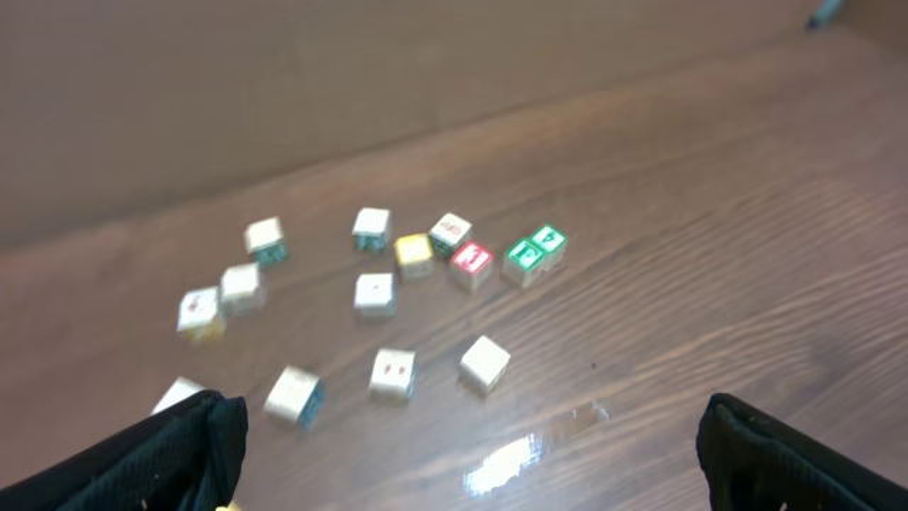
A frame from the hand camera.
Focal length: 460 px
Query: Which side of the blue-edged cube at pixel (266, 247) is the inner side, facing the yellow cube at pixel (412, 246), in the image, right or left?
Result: Right.
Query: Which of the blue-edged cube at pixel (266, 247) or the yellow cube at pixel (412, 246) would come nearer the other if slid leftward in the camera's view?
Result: The yellow cube.
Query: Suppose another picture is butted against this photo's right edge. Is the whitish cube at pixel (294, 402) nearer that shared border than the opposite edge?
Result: No.
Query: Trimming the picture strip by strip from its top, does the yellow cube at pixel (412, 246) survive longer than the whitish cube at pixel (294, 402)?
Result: No.
